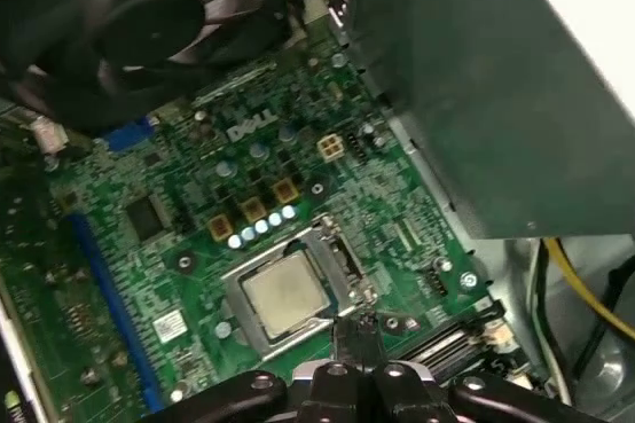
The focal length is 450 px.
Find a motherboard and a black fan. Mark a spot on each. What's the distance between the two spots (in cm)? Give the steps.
Motherboard: pixel (187, 250), depth ~ 22.5 cm
Black fan: pixel (128, 22), depth ~ 13.4 cm
Gap across the image ~ 8.8 cm
Depth gap = 22.5 - 13.4 = 9.1 cm
Total distance = sqrt(gap across the image**2 + depth gap**2) = sqrt(8.8**2 + 9.1**2) = 12.7 cm
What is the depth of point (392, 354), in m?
0.22
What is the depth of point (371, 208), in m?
0.23
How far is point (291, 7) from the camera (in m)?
0.22
